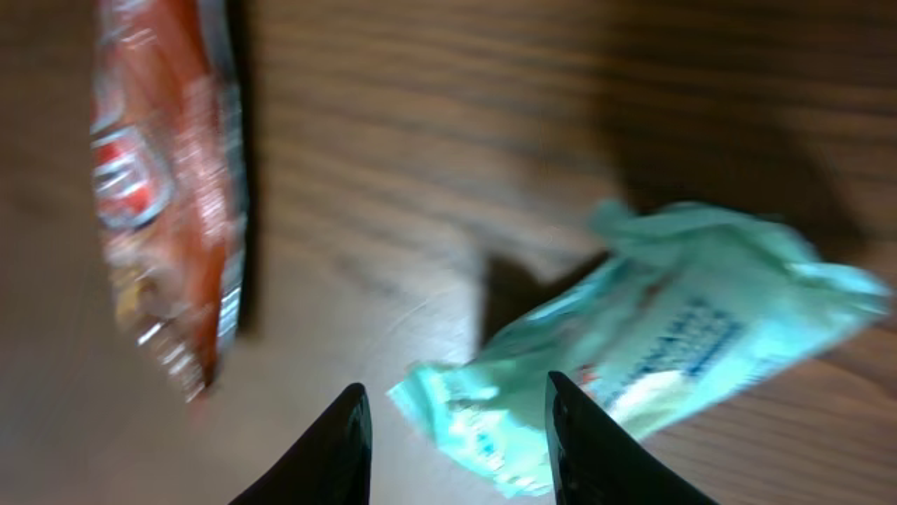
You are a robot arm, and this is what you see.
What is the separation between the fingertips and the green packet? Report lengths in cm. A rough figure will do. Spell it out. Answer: Seven centimetres
